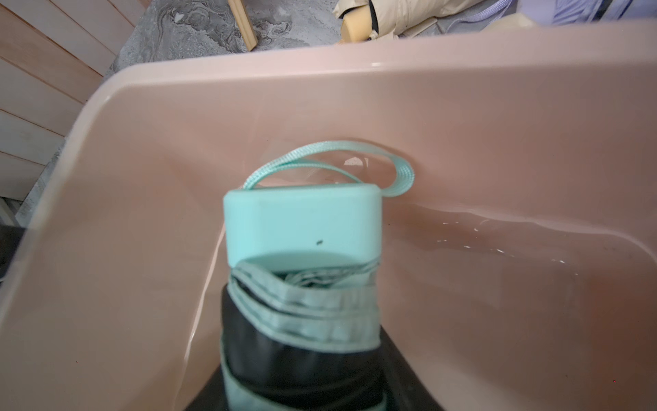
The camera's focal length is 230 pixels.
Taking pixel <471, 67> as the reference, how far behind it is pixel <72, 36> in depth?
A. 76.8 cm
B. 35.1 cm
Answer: B.
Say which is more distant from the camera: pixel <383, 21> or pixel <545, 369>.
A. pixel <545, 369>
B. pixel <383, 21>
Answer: B.
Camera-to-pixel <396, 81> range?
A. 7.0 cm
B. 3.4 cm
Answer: A.
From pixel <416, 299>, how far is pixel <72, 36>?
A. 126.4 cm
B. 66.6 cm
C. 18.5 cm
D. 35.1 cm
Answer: B.
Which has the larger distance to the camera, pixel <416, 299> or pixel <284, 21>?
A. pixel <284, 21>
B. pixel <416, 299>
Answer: A.
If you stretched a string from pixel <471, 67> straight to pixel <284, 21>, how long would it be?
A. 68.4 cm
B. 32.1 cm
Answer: B.
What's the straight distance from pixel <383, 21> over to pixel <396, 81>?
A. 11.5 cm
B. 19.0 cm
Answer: B.
